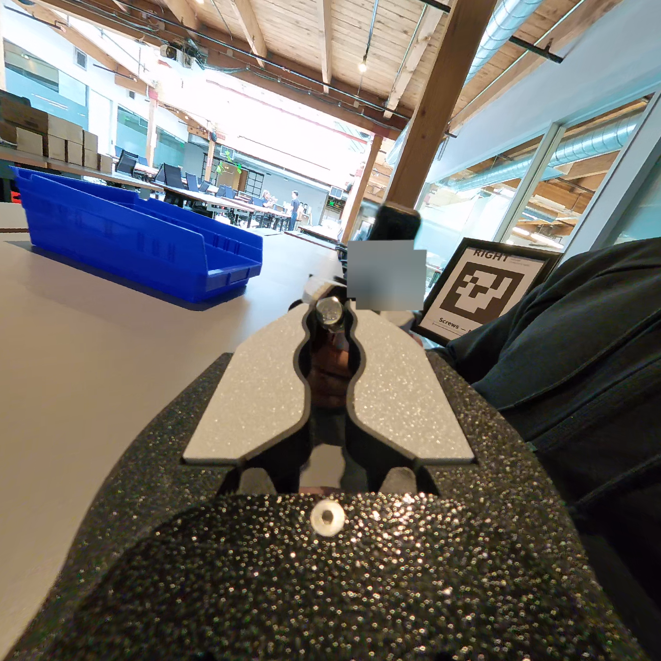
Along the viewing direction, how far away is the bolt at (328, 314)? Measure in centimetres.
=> 13.0 cm
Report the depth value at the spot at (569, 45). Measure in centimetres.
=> 256.1 cm
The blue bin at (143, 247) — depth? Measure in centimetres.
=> 38.6 cm
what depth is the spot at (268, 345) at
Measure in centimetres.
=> 9.9 cm
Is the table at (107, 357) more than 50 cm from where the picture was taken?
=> no
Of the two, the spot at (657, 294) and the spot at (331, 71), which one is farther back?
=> the spot at (331, 71)
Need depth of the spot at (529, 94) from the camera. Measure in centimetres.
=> 297.5 cm
